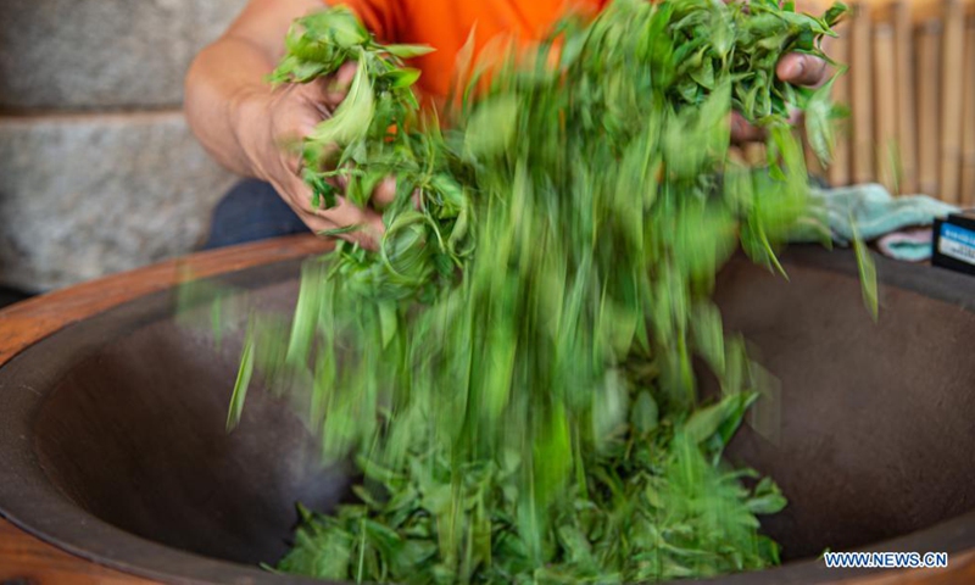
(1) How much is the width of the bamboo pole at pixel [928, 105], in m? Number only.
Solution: 0.03
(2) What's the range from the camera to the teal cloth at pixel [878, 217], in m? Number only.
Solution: 1.24
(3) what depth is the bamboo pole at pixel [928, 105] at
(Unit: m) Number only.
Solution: 2.16
